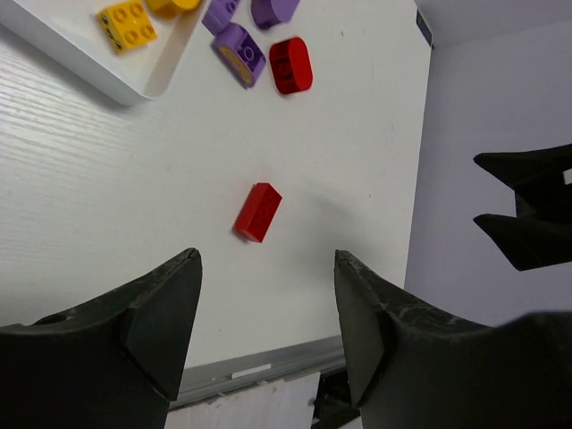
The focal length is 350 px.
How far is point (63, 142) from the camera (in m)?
0.27
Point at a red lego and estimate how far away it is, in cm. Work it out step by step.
Position in the image: (253, 222)
Endpoints: (246, 238), (270, 186)
Span in pixels = sqrt((270 - 246)**2 + (238 - 186)**2) = 57 px
Physical span ~ 6.7 cm
Distance from the camera = focal length * physical span / span in pixels = 350 * 6.7 / 57 = 41.1 cm
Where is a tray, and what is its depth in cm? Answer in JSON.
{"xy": [63, 40], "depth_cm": 22.8}
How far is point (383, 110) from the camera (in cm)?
67.3
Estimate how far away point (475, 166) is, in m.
0.81
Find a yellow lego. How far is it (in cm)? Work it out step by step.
Position in the image: (126, 22)
Endpoints: (107, 34), (148, 15)
Span in pixels = sqrt((148 - 107)**2 + (34 - 15)**2) = 45 px
Physical span ~ 3.6 cm
Distance from the camera = focal length * physical span / span in pixels = 350 * 3.6 / 45 = 28.0 cm
